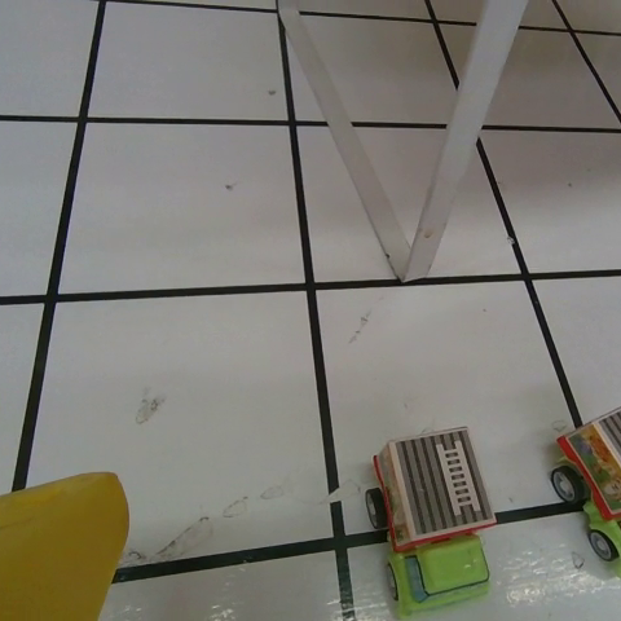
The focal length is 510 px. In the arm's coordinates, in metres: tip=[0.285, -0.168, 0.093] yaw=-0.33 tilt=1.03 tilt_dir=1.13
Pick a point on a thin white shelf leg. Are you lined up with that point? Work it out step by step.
Thin white shelf leg: at (458, 141)
Spot straight below the gripper: (329, 555)
Error right in the picture ≈ 0.026 m
Error up in the picture ≈ 0.107 m
Picture right, in the arm's axes = (cos(yaw), sin(yaw)) = (cos(-0.33), sin(-0.33)) = (0.946, -0.324)
Picture up, in the arm's axes = (-sin(yaw), cos(yaw)) = (0.324, 0.946)
Move = error right · picture right + error up · picture up = 0.026 · (0.946, -0.324) + 0.107 · (0.324, 0.946) = (0.059, 0.093) m
Goal = tip + move = (0.285, -0.168) + (0.059, 0.093) = (0.344, -0.075) m
Length of the move = √(0.059² + 0.093²) = 0.110 m
Lined up (within 0.02 m)? 0.110 ≥ 0.02, so no
